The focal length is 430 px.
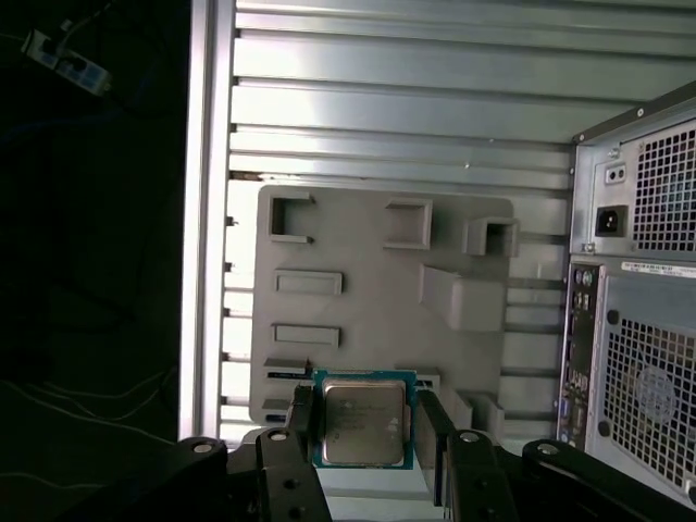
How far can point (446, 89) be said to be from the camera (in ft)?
1.200

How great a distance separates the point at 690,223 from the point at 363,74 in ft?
0.853

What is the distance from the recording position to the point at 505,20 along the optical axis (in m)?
0.361

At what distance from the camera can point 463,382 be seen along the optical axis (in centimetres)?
37.6

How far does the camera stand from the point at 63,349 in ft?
4.049

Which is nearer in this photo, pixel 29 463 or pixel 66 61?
pixel 66 61

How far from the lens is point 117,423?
49.29 inches

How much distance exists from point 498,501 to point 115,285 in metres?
1.323

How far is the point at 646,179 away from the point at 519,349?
0.547 ft

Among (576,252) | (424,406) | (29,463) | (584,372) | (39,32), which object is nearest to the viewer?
(424,406)

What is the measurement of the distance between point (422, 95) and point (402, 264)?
0.478 feet

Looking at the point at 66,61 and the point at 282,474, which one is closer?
the point at 282,474

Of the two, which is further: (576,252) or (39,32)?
(39,32)

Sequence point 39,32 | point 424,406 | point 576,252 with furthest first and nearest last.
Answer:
point 39,32 > point 576,252 > point 424,406

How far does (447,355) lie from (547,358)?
0.090 metres

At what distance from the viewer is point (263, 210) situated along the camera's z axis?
366 mm

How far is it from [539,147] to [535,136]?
1.0 cm

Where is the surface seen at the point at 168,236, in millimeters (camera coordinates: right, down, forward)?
(-499, -92, 1205)

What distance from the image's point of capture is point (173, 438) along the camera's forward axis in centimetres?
125.0

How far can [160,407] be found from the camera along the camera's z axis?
1244 millimetres

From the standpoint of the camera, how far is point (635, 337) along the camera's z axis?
0.924 ft

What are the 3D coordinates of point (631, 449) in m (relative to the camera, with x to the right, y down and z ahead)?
(0.190, 0.120, 0.283)

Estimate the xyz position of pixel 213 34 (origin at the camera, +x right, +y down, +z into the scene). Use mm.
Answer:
(-113, -201, 366)
